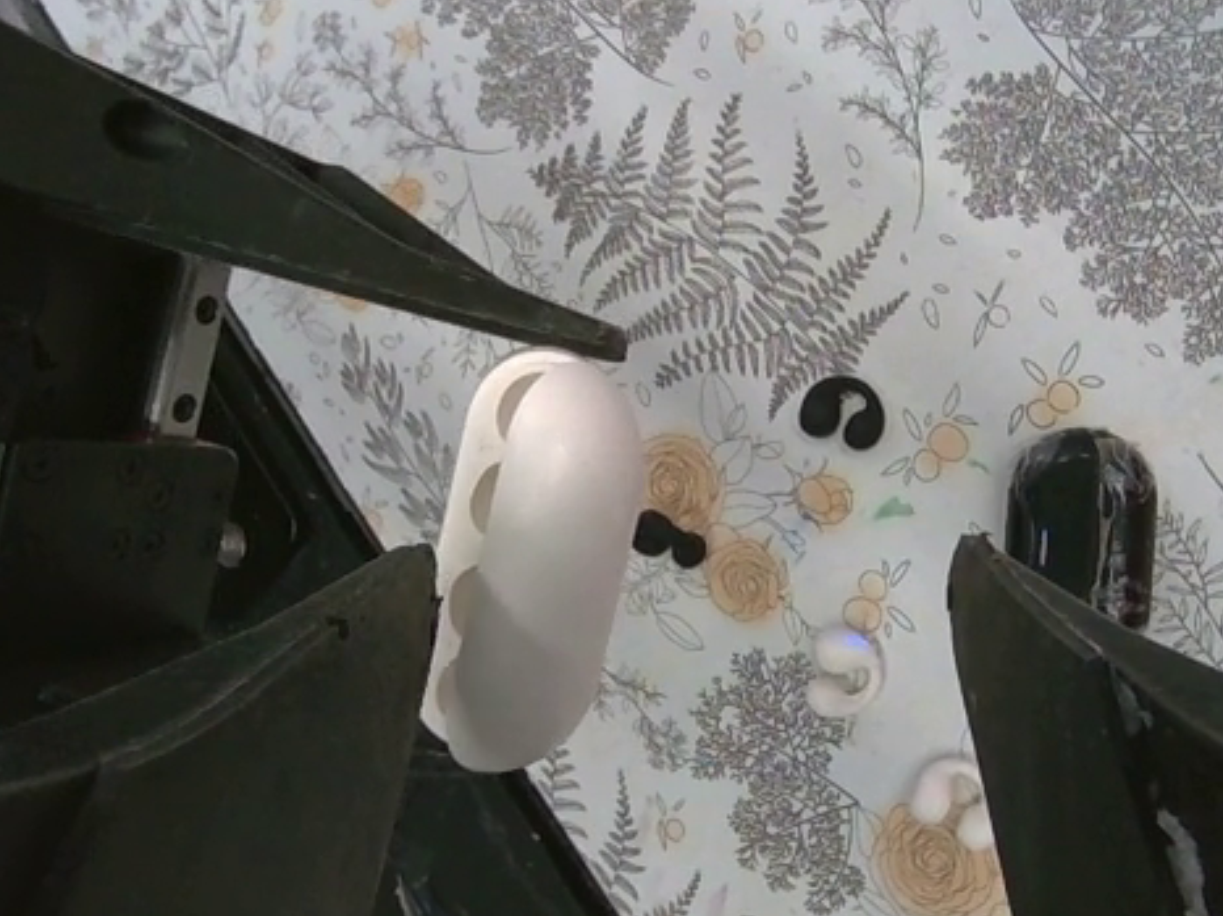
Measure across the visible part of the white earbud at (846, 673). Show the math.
Physical size: about 2.8 cm
Endpoints: (841, 719), (851, 630)
Apparent size = sqrt((851 - 841)^2 + (719 - 630)^2) = 90 px
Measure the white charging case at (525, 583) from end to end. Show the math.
Physical size: about 6.7 cm
Endpoints: (483, 769), (577, 357)
Apparent size = sqrt((577 - 483)^2 + (769 - 357)^2) = 423 px
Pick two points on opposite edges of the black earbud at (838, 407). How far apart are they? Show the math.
Physical size: about 2.7 cm
Endpoints: (803, 397), (886, 422)
Apparent size = sqrt((886 - 803)^2 + (422 - 397)^2) = 87 px
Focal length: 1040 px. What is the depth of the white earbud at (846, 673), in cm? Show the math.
Distance = focal length * physical size / apparent size = 1040 * 2.8 / 90 = 32.4 cm
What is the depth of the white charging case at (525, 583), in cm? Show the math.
Distance = focal length * physical size / apparent size = 1040 * 6.7 / 423 = 16.5 cm
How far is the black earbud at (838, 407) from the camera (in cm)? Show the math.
Distance = focal length * physical size / apparent size = 1040 * 2.7 / 87 = 32.3 cm
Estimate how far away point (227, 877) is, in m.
0.085
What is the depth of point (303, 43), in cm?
45.9
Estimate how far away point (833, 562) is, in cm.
33.5
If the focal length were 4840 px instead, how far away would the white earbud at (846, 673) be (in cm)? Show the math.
Distance = focal length * physical size / apparent size = 4840 * 2.8 / 90 = 150.6 cm
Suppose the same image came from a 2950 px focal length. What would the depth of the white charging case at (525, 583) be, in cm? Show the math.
Distance = focal length * physical size / apparent size = 2950 * 6.7 / 423 = 46.7 cm
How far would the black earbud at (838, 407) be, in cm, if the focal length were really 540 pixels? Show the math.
Distance = focal length * physical size / apparent size = 540 * 2.7 / 87 = 16.8 cm
